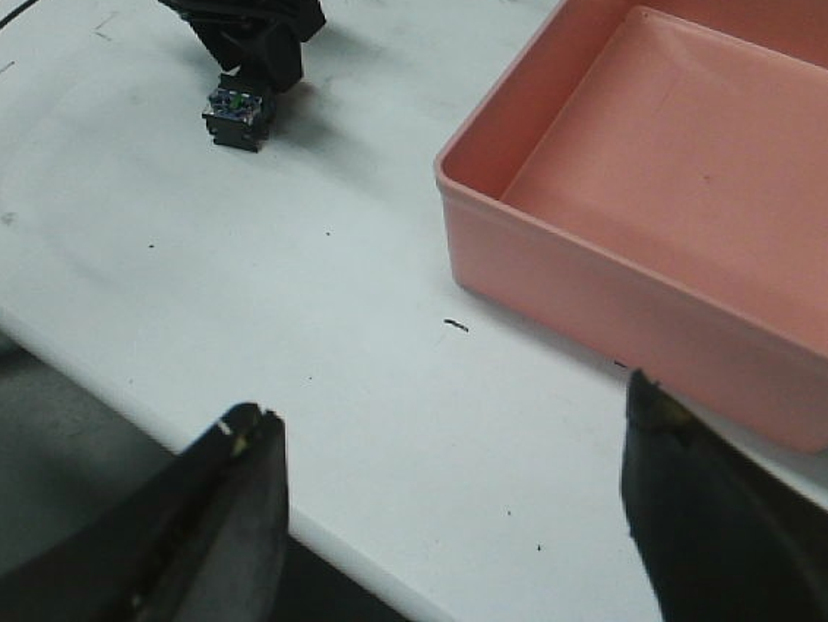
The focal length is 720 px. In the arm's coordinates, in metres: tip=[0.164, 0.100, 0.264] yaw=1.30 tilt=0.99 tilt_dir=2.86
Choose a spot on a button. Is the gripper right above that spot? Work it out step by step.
Button: at (237, 114)
Going straight down, the gripper lands: below the picture
Offset right in the picture ≈ -0.130 m
Offset up in the picture ≈ 0.305 m
Picture right, in the arm's axes = (cos(yaw), sin(yaw)) = (cos(1.30), sin(1.30)) = (0.267, 0.964)
Picture up, in the arm's axes = (-sin(yaw), cos(yaw)) = (-0.964, 0.267)
Move = offset right * picture right + offset up * picture up = -0.130 * (0.267, 0.964) + 0.305 * (-0.964, 0.267) = (-0.329, -0.044) m
New position = tip + move = (0.164, 0.100) + (-0.329, -0.044) = (-0.165, 0.056) m
Distance to move = sqrt((-0.329)^2 + (-0.044)^2) = 0.332 m
Lined up (within 0.02 m)? 0.332 >= 0.02, so no
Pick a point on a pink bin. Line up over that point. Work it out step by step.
Pink bin: at (673, 169)
Going straight down, the gripper lands: below the picture
Offset right in the picture ≈ 0.155 m
Offset up in the picture ≈ 0.283 m
Picture right, in the arm's axes = (cos(yaw), sin(yaw)) = (cos(1.30), sin(1.30)) = (0.267, 0.964)
Picture up, in the arm's axes = (-sin(yaw), cos(yaw)) = (-0.964, 0.267)
Move = offset right * picture right + offset up * picture up = 0.155 * (0.267, 0.964) + 0.283 * (-0.964, 0.267) = (-0.231, 0.225) m
New position = tip + move = (0.164, 0.100) + (-0.231, 0.225) = (-0.067, 0.325) m
Distance to move = sqrt((-0.231)^2 + 0.225^2) = 0.322 m
Lined up before moving (within 0.02 m)? 0.322 >= 0.02, so no
